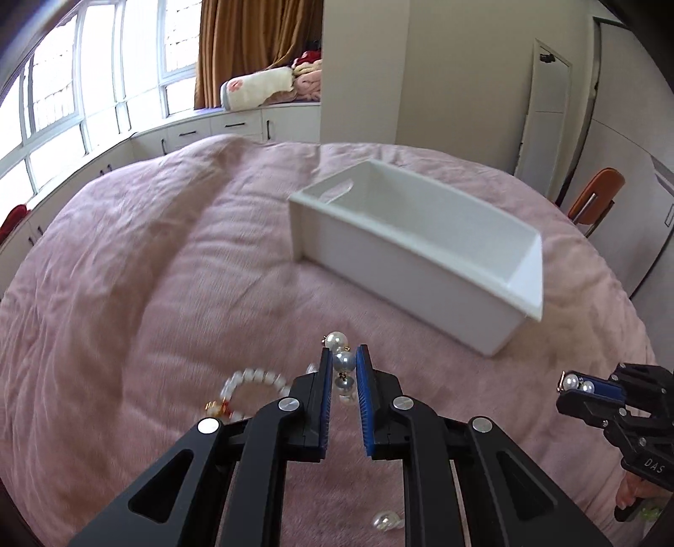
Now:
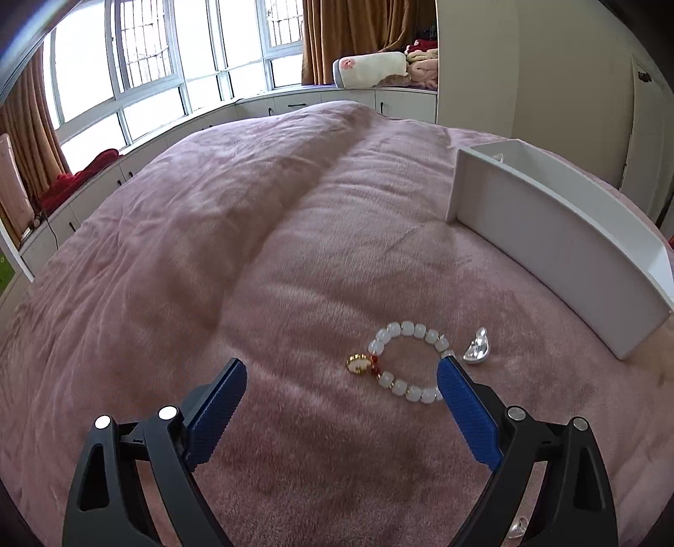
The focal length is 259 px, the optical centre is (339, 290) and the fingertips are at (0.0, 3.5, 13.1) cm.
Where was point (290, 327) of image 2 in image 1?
[166, 387]
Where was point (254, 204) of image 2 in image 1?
[130, 279]
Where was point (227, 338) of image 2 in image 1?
[130, 401]
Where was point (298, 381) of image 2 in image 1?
[177, 427]
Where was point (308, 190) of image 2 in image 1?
[175, 252]
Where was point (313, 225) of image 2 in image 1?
[175, 293]
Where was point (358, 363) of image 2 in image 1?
[213, 409]
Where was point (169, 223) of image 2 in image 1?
[73, 300]
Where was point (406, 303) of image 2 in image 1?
[246, 353]
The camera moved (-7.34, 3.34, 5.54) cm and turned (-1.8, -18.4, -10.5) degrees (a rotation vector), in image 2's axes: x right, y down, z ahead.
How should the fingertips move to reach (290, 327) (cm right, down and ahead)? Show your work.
Match in image 1: (166, 387)
Lens distortion: too large to triangulate
Estimated depth ≈ 18.6 cm
Right of the camera ≈ -3.6 cm
Down from the camera ≈ 2.8 cm
From the fingertips = (right, down, depth) - fingertips = (-3.6, 2.8, 18.6) - (0.0, 3.5, 13.1) = (-3.6, -0.7, 5.5) cm
Between the fingers? no
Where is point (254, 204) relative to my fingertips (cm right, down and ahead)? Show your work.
Match in image 1: (130, 279)
Lens distortion: too large to triangulate
Estimated depth ≈ 27.4 cm
Right of the camera ≈ -9.8 cm
Down from the camera ≈ -9.8 cm
From the fingertips = (right, down, depth) - fingertips = (-9.8, -9.8, 27.4) - (0.0, 3.5, 13.1) = (-9.8, -13.3, 14.3) cm
Between the fingers? no
